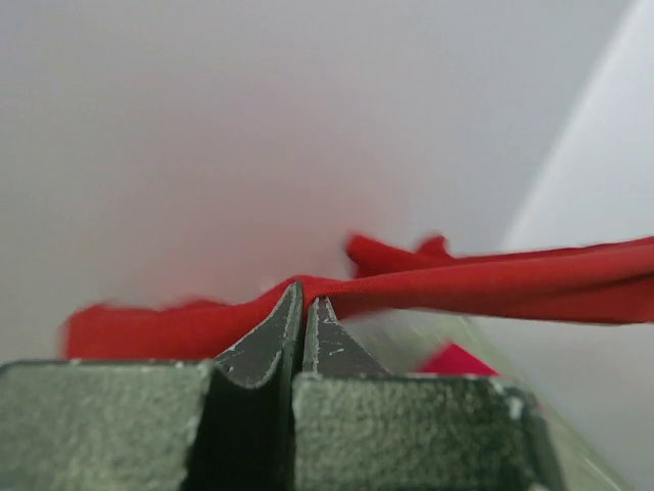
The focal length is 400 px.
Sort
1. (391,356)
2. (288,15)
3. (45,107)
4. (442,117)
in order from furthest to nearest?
1. (391,356)
2. (442,117)
3. (288,15)
4. (45,107)

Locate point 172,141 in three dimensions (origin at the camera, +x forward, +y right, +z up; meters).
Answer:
(0.477, -0.184, 0.127)

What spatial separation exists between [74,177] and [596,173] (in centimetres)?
87.8

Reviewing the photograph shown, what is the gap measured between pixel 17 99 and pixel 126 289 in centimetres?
27.1

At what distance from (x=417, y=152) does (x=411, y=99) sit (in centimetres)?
9.3

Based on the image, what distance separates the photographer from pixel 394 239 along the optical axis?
75.7 cm

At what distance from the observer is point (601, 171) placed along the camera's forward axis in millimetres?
762

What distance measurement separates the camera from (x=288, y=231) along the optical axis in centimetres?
63.5

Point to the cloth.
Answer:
(460, 286)

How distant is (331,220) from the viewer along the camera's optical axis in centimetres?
65.9

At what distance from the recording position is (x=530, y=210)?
0.895m

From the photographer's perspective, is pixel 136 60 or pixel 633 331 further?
pixel 633 331

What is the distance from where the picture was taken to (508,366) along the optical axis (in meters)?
0.936

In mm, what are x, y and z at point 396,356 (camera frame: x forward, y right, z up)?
(876, 157, -237)

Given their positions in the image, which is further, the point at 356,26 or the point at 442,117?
the point at 442,117

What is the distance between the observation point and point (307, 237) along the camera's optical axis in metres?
0.658

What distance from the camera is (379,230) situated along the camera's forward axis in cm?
72.3

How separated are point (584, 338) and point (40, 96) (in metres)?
0.979
